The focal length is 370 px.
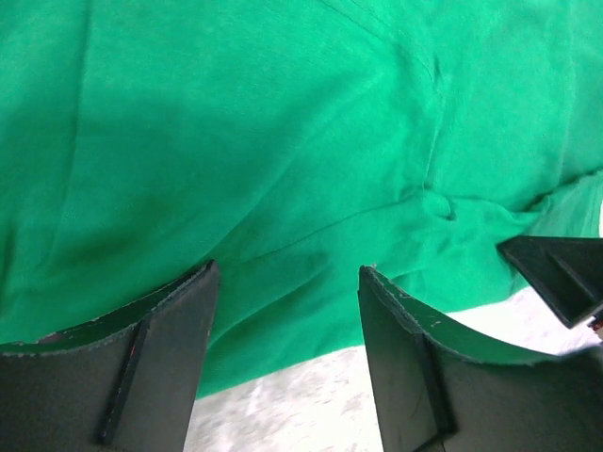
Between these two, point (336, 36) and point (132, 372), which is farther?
point (336, 36)

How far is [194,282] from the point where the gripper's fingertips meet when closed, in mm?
39

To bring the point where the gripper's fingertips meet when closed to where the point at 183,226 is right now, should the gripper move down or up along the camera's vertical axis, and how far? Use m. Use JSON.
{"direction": "up", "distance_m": 0.018}

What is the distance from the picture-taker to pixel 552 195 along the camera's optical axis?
323 mm

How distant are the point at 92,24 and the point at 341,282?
0.15 metres

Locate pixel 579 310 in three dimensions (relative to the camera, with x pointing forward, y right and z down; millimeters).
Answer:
(244, 188, 55)

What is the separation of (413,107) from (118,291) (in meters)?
0.17

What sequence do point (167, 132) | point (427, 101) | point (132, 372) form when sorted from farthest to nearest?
point (427, 101) → point (167, 132) → point (132, 372)

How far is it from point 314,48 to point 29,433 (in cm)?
15.6

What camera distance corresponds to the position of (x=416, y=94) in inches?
7.66

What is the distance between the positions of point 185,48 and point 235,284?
0.312 ft

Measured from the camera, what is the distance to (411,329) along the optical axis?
84mm

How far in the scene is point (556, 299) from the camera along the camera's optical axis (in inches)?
10.06

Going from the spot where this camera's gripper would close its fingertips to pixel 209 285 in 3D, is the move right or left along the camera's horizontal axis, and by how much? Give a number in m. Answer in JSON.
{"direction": "left", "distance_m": 0.029}

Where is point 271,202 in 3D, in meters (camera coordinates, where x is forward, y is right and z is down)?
(0.164, -0.013, -0.011)

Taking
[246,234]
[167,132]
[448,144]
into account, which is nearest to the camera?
[167,132]

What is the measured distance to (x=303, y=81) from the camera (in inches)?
6.21

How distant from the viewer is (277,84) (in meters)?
0.15

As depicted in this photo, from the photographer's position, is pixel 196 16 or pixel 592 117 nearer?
pixel 196 16

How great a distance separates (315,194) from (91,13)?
0.353ft

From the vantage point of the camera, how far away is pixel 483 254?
28.0 cm

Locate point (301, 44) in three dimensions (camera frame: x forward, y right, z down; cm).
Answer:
(15.3, 0.1, -7.7)

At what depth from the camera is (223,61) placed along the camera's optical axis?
0.451ft

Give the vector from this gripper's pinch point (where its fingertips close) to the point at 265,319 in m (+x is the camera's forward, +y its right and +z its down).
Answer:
(0.027, -0.011, 0.026)

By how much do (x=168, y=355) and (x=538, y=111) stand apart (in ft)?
1.02

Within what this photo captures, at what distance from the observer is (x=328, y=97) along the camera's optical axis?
0.544 ft

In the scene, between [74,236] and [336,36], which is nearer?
[74,236]
